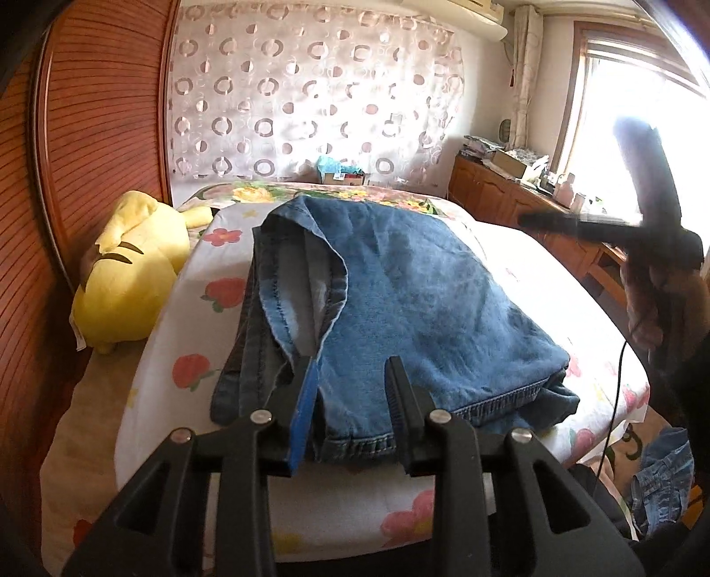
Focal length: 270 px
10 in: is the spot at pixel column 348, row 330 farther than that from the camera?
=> no
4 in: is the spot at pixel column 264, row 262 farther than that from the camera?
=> yes
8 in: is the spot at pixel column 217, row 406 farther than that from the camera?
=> no
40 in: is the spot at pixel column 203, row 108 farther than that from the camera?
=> yes
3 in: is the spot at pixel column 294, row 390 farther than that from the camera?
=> yes
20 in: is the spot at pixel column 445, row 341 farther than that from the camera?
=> no
